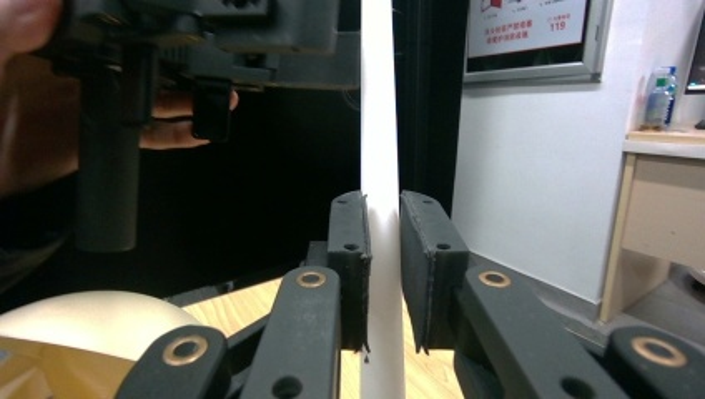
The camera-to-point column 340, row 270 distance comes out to 7.2 cm.
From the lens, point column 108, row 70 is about 17.4 cm away.
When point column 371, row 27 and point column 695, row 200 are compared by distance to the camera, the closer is point column 371, row 27.
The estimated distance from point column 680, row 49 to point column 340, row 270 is 169.6 cm.
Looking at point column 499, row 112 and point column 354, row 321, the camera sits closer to point column 354, row 321.
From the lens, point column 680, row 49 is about 122.8 cm away.
